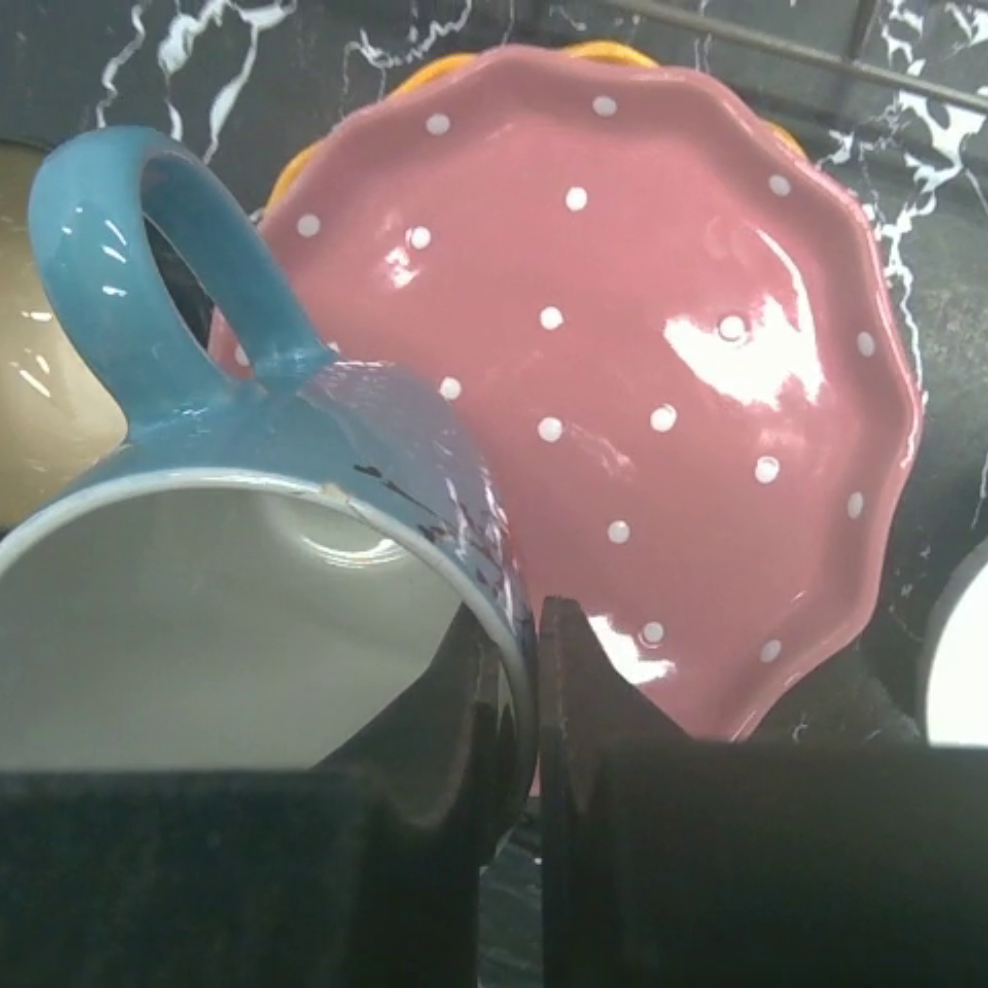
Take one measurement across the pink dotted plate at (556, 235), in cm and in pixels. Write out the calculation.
Physical size ≈ 17.8 cm
Edges: (441, 81), (867, 618)
Size in the image = √((867 − 441)² + (618 − 81)²) = 685 px
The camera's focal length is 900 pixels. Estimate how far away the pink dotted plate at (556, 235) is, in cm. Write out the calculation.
Distance from the camera = focal length × physical size / size in the image = 900 × 17.8 / 685 = 23.4 cm
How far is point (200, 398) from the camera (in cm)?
12.2
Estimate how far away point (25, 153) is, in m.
0.263
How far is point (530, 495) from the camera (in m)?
0.253
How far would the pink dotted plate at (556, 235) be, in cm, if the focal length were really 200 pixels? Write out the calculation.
Distance from the camera = focal length × physical size / size in the image = 200 × 17.8 / 685 = 5.2 cm
